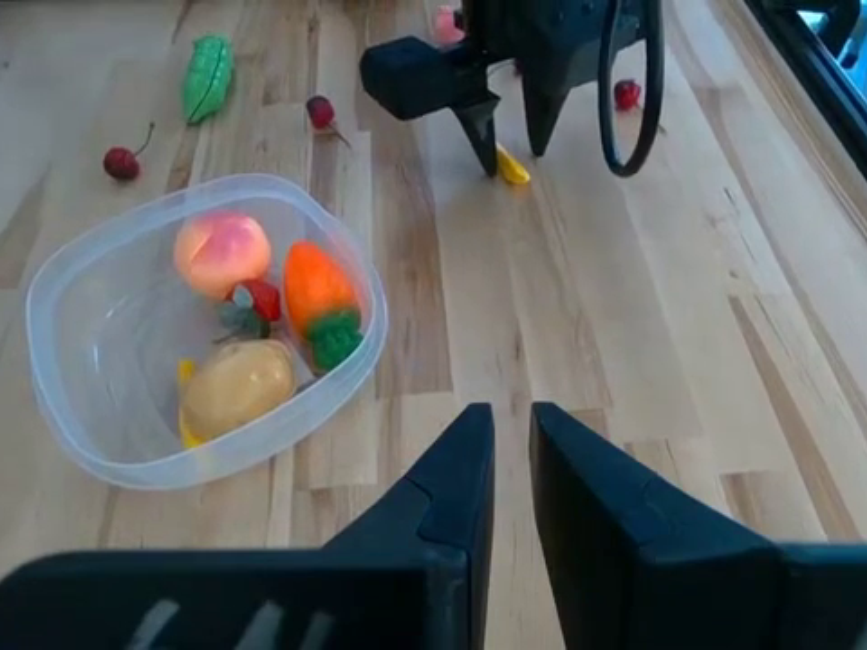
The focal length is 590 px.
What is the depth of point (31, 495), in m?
0.298
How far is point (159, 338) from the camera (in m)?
0.347
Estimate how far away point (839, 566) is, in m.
0.035
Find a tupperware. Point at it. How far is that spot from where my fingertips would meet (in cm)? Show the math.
Where the fingertips would meet: at (517, 428), depth ≈ 10.9 cm
Tupperware: at (116, 316), depth ≈ 35.5 cm
Ahead = object depth - fingertip depth = 35.5 - 10.9 = 24.6 cm
Right of the fingertips ≈ -22.0 cm
Down from the fingertips ≈ -2.6 cm
Total distance = √(ahead² + right² + down²) = √(24.6² + (-22.0)² + (-2.6)²) = 33.1 cm
